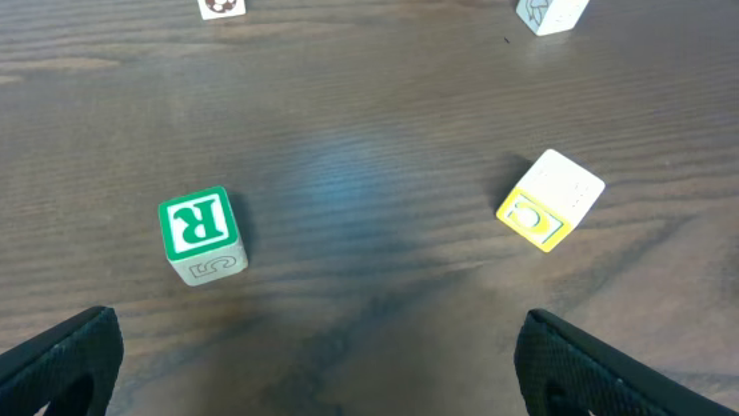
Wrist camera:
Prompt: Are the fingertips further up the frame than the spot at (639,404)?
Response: yes

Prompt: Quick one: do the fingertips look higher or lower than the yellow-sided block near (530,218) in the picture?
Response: lower

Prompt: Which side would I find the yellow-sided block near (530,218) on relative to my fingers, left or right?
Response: right

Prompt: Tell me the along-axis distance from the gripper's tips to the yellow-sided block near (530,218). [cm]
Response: 10.1

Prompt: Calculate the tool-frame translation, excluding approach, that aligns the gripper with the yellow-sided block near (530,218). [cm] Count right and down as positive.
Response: 10.0, 3.2

